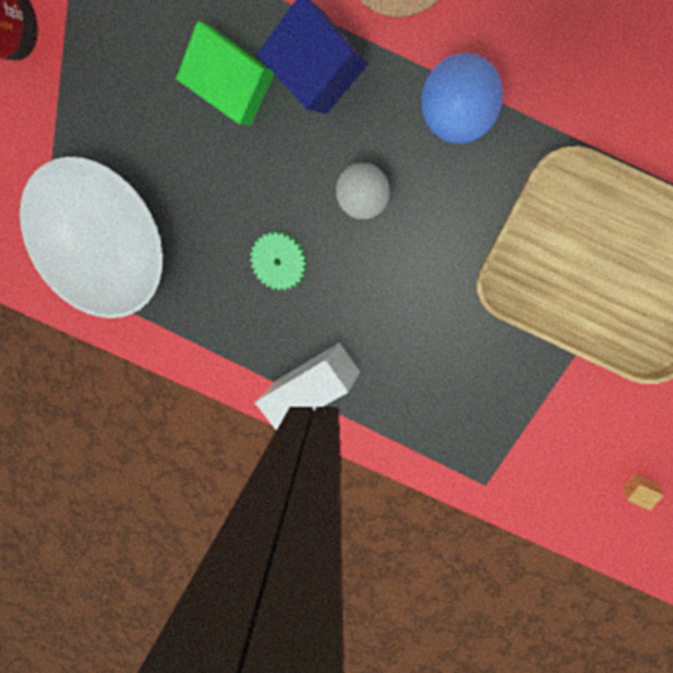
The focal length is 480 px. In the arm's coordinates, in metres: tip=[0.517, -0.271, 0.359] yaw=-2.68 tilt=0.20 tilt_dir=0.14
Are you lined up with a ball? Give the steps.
Ball: at (363, 191)
Going straight down, the gripper lands at: (441, 227)
Offset right in the picture ~ -0.057 m
Offset up in the picture ~ 0.032 m
Picture right, in the arm's axes = (cos(yaw), sin(yaw)) = (cos(-2.68), sin(-2.68)) = (-0.895, -0.445)
Picture up, in the arm's axes = (-sin(yaw), cos(yaw)) = (0.445, -0.895)
Move = offset right * picture right + offset up * picture up = -0.057 * (-0.895, -0.445) + 0.032 * (0.445, -0.895) = (0.065, -0.003) m
Target = tip + move = (0.517, -0.271) + (0.065, -0.003) = (0.582, -0.274) m
Distance to move = sqrt(0.065**2 + (-0.003)**2) = 0.065 m
Lined up (within 0.02 m)? 0.065 >= 0.02, so no
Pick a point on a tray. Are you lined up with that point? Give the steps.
Tray: at (618, 266)
Going straight down, the gripper lands at: (441, 227)
Offset right in the picture ~ 0.142 m
Offset up in the picture ~ -0.026 m
Picture right, in the arm's axes = (cos(yaw), sin(yaw)) = (cos(-2.68), sin(-2.68)) = (-0.895, -0.445)
Picture up, in the arm's axes = (-sin(yaw), cos(yaw)) = (0.445, -0.895)
Move = offset right * picture right + offset up * picture up = 0.142 * (-0.895, -0.445) + (-0.026) * (0.445, -0.895) = (-0.139, -0.040) m
Target = tip + move = (0.517, -0.271) + (-0.139, -0.040) = (0.378, -0.311) m
Distance to move = sqrt((-0.139)**2 + (-0.040)**2) = 0.145 m
Lined up (within 0.02 m)? 0.145 >= 0.02, so no
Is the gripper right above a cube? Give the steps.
Cube: at (312, 56)
Going straight down, the gripper lands at: (441, 227)
Offset right in the picture ~ -0.089 m
Offset up in the picture ~ 0.120 m
Picture right, in the arm's axes = (cos(yaw), sin(yaw)) = (cos(-2.68), sin(-2.68)) = (-0.895, -0.445)
Picture up, in the arm's axes = (-sin(yaw), cos(yaw)) = (0.445, -0.895)
Move = offset right * picture right + offset up * picture up = -0.089 * (-0.895, -0.445) + 0.120 * (0.445, -0.895) = (0.133, -0.068) m
Target = tip + move = (0.517, -0.271) + (0.133, -0.068) = (0.650, -0.339) m
Distance to move = sqrt(0.133**2 + (-0.068)**2) = 0.149 m
Lined up (within 0.02 m)? 0.149 >= 0.02, so no
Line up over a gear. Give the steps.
Gear: at (287, 257)
Going straight down, the gripper lands at: (441, 227)
Offset right in the picture ~ -0.136 m
Offset up in the picture ~ -0.027 m
Picture right, in the arm's axes = (cos(yaw), sin(yaw)) = (cos(-2.68), sin(-2.68)) = (-0.895, -0.445)
Picture up, in the arm's axes = (-sin(yaw), cos(yaw)) = (0.445, -0.895)
Move = offset right * picture right + offset up * picture up = -0.136 * (-0.895, -0.445) + (-0.027) * (0.445, -0.895) = (0.110, 0.085) m
Target = tip + move = (0.517, -0.271) + (0.110, 0.085) = (0.627, -0.186) m
Distance to move = sqrt(0.110**2 + 0.085**2) = 0.139 m
Lined up before moving (within 0.02 m)? 0.139 >= 0.02, so no
